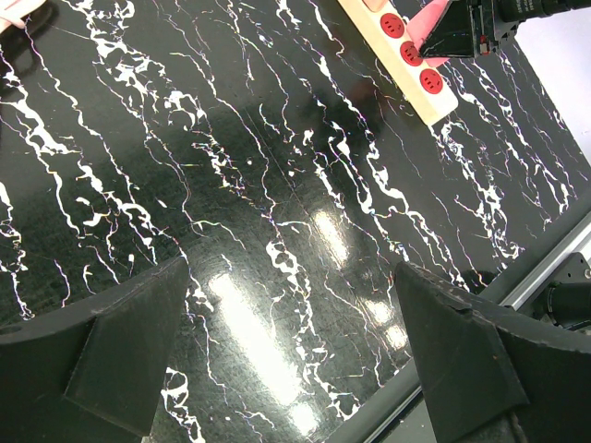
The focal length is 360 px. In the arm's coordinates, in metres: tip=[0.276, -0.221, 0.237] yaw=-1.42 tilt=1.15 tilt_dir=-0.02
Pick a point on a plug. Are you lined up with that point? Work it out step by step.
Plug: at (430, 18)
Where the gripper would land if lowered vertically: (213, 298)
Offset right in the image ≈ 0.212 m
Offset up in the image ≈ 0.319 m
Image right, in the arm's axes = (cos(yaw), sin(yaw)) = (cos(-1.42), sin(-1.42)) = (0.150, -0.989)
Image up, in the arm's axes = (-sin(yaw), cos(yaw)) = (0.989, 0.150)
Move = offset right · image right + offset up · image up = 0.212 · (0.150, -0.989) + 0.319 · (0.989, 0.150) = (0.347, -0.162) m
Goal = tip + move = (0.276, -0.221) + (0.347, -0.162) = (0.623, -0.383) m
Distance to move = √(0.347² + (-0.162)²) = 0.383 m
Lined up (within 0.02 m)? 0.383 ≥ 0.02, so no
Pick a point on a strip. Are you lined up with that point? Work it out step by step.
Strip: at (441, 103)
Where the gripper would land if lowered vertically: (213, 298)
Offset right in the image ≈ 0.276 m
Offset up in the image ≈ 0.259 m
Image right, in the arm's axes = (cos(yaw), sin(yaw)) = (cos(-1.42), sin(-1.42)) = (0.150, -0.989)
Image up, in the arm's axes = (-sin(yaw), cos(yaw)) = (0.989, 0.150)
Move = offset right · image right + offset up · image up = 0.276 · (0.150, -0.989) + 0.259 · (0.989, 0.150) = (0.298, -0.234) m
Goal = tip + move = (0.276, -0.221) + (0.298, -0.234) = (0.574, -0.455) m
Distance to move = √(0.298² + (-0.234)²) = 0.379 m
Lined up (within 0.02 m)? 0.379 ≥ 0.02, so no
